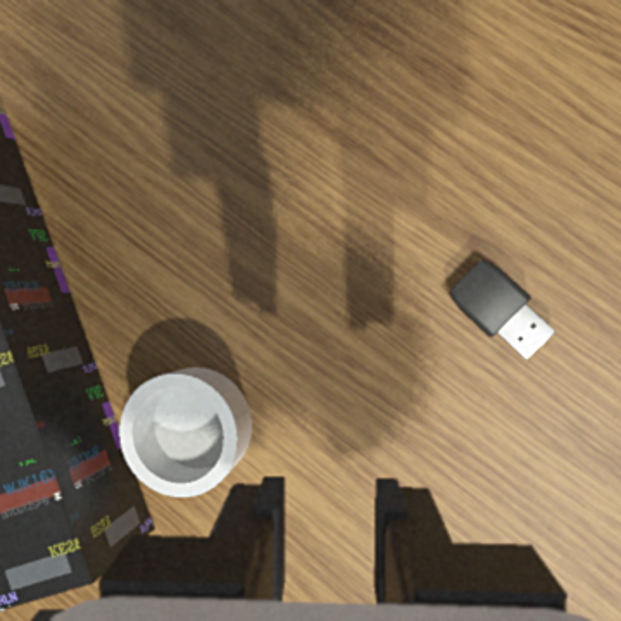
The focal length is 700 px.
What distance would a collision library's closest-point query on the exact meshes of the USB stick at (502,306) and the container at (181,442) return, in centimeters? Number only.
8
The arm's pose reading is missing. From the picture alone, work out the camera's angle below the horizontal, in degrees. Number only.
78
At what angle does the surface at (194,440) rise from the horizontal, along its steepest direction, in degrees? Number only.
0
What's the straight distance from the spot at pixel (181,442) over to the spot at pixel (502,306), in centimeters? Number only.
12
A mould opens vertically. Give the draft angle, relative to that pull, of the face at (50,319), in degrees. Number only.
0
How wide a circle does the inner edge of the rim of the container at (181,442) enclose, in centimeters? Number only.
3
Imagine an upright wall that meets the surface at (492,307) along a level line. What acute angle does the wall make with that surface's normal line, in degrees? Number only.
0
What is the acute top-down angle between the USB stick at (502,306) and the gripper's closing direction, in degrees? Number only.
43
